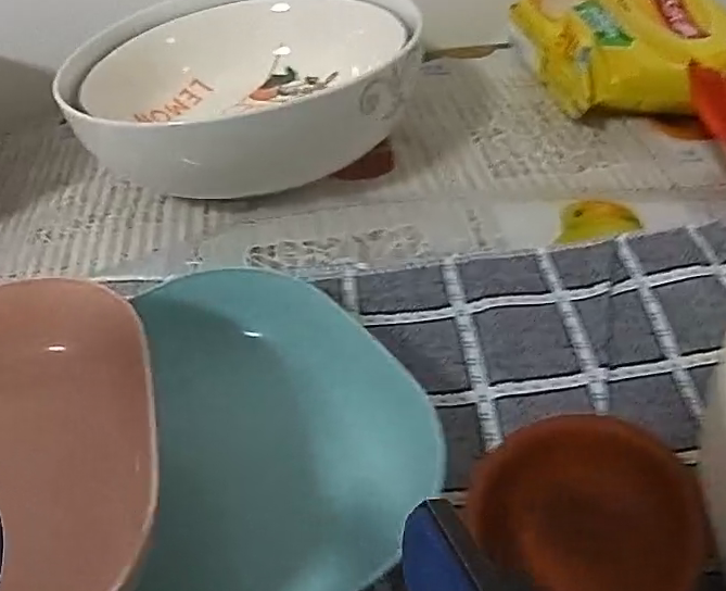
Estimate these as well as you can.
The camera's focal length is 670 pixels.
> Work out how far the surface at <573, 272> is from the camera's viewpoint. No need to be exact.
0.27 metres.
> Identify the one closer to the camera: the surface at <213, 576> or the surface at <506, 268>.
The surface at <213, 576>.
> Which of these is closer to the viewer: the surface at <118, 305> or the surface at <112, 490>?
The surface at <112, 490>.
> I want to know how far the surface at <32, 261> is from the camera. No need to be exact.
0.31 metres.
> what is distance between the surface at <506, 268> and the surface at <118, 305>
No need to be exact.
0.16 metres.
